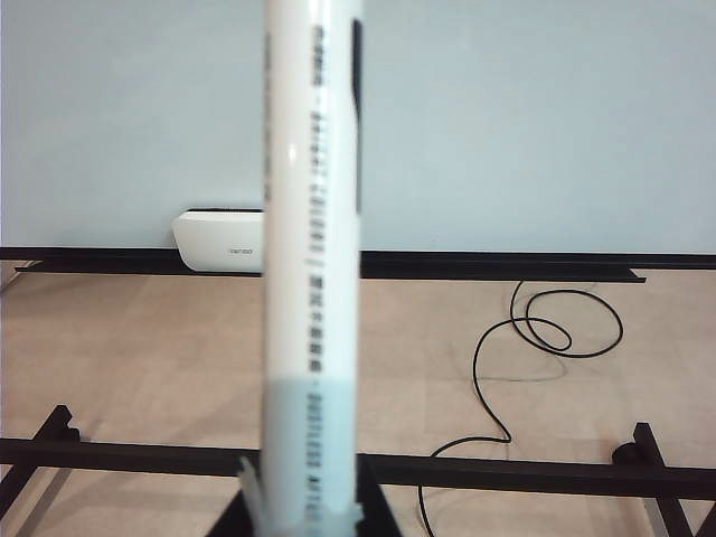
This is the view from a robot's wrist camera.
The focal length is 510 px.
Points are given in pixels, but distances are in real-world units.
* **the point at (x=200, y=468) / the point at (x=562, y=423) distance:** 75.7 cm
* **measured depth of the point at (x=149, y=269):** 51.5 cm
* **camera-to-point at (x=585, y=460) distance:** 103.1 cm
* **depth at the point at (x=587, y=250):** 47.0 cm
